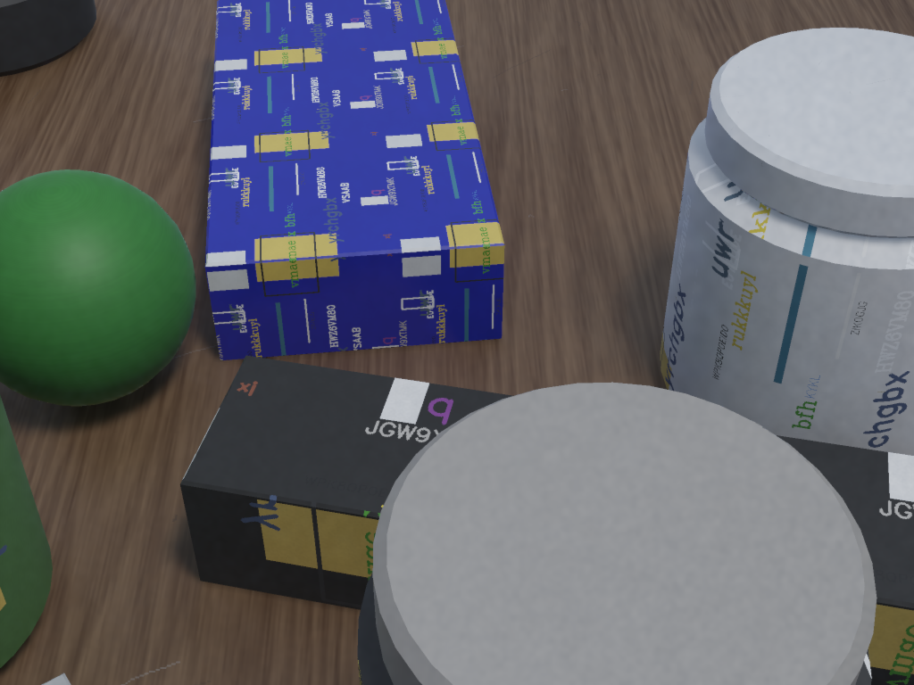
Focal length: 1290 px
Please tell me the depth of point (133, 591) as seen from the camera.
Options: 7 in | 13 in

13 in

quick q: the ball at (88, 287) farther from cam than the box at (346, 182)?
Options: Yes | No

No

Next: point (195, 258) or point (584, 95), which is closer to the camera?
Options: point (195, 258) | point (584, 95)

point (195, 258)

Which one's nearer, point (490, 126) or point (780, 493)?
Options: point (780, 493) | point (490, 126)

point (780, 493)

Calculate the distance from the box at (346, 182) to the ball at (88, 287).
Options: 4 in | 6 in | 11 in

4 in

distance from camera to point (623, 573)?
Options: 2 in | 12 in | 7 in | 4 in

7 in

